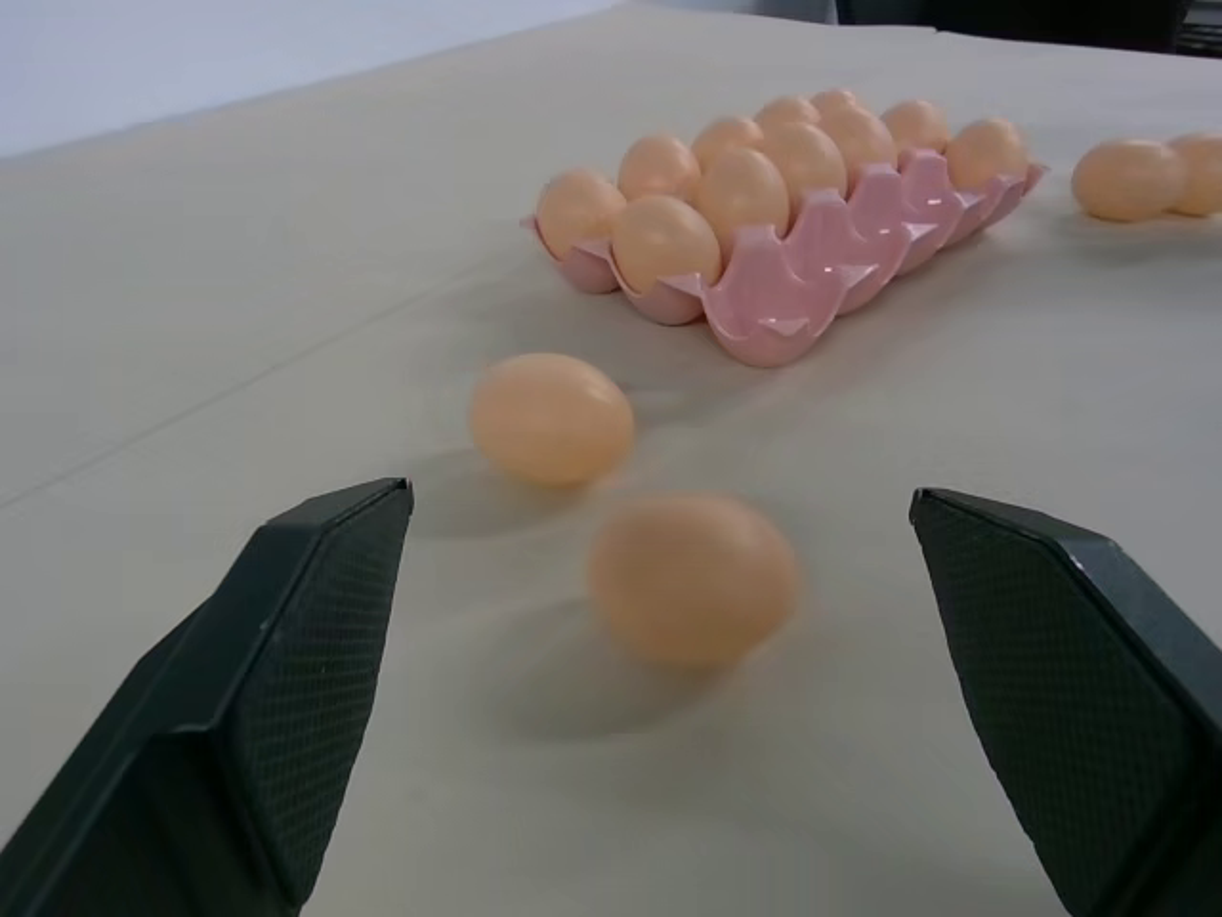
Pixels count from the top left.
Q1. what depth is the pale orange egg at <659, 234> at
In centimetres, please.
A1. 26.4 centimetres from the camera.

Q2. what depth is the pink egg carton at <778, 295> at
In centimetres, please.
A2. 25.7 centimetres from the camera.

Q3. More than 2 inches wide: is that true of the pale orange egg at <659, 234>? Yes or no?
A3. no

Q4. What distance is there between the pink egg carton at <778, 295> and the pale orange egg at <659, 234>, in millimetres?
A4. Best guess: 46 millimetres.

